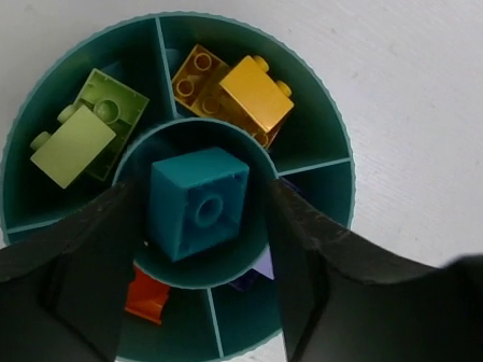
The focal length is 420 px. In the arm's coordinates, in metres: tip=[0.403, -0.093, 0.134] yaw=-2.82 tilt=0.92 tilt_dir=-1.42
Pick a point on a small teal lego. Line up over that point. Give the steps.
Small teal lego: at (197, 186)
Spot straight below the gripper: (199, 187)
Offset right in the picture ≈ -0.003 m
Offset up in the picture ≈ 0.002 m
Picture right, in the arm's axes = (cos(yaw), sin(yaw)) = (cos(-2.82), sin(-2.82)) = (-0.949, -0.316)
Picture up, in the arm's axes = (-sin(yaw), cos(yaw)) = (0.316, -0.949)
Move = offset right × picture right + offset up × picture up = -0.003 × (-0.949, -0.316) + 0.002 × (0.316, -0.949) = (0.003, -0.001) m
New position = tip + move = (0.403, -0.093) + (0.003, -0.001) = (0.406, -0.094) m
Distance to move = √(0.003² + (-0.001)²) = 0.003 m
Lined up before the move (within 0.02 m)? 0.003 < 0.02, so yes
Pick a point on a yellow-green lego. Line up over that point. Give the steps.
Yellow-green lego: at (66, 152)
Spot straight below the gripper: (199, 187)
Offset right in the picture ≈ -0.051 m
Offset up in the picture ≈ 0.013 m
Picture right, in the arm's axes = (cos(yaw), sin(yaw)) = (cos(-2.82), sin(-2.82)) = (-0.949, -0.316)
Picture up, in the arm's axes = (-sin(yaw), cos(yaw)) = (0.316, -0.949)
Move = offset right × picture right + offset up × picture up = -0.051 × (-0.949, -0.316) + 0.013 × (0.316, -0.949) = (0.053, 0.004) m
New position = tip + move = (0.403, -0.093) + (0.053, 0.004) = (0.456, -0.089) m
Distance to move = √(0.053² + 0.004²) = 0.053 m
Lined up before the move (within 0.02 m)? 0.053 ≥ 0.02, so no
